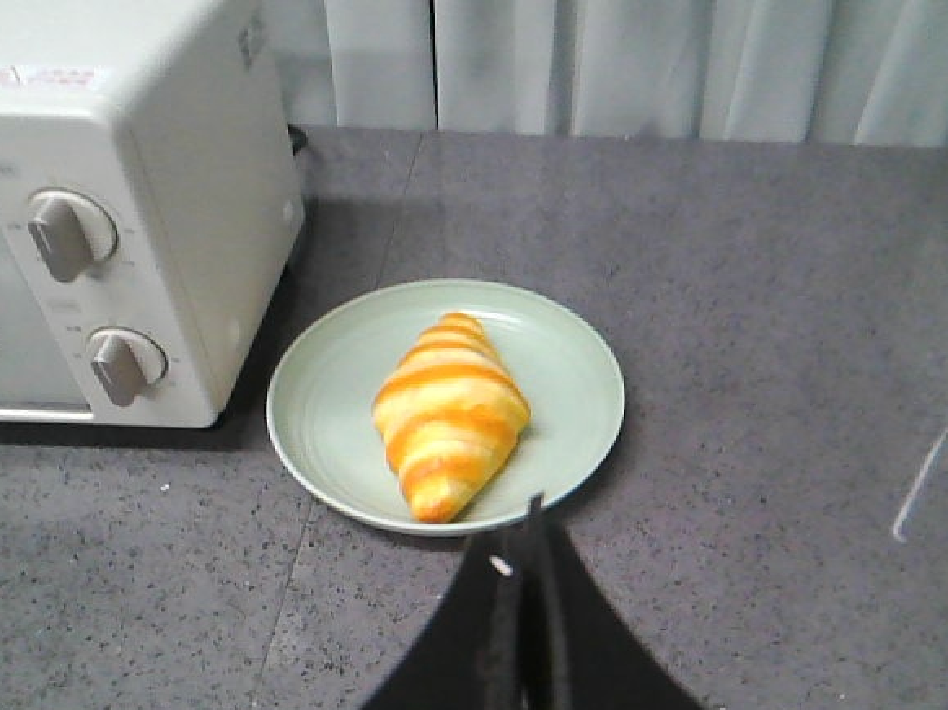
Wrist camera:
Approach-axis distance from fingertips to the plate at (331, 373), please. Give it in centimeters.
Approx. 34.5 centimeters.
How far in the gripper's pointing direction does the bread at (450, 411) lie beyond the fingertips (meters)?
I'd say 0.273 meters.
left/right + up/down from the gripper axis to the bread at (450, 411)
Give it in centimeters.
The alignment correction needed for the bread at (450, 411) in the tool frame is 3.2 centimeters to the left and 8.9 centimeters down.
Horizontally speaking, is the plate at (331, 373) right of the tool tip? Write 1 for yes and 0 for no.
0
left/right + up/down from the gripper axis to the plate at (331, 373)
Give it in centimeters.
It's 10.8 centimeters to the left and 9.6 centimeters down in the gripper's frame.
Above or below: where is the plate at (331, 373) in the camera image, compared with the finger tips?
In the camera image, the plate at (331, 373) is above the finger tips.
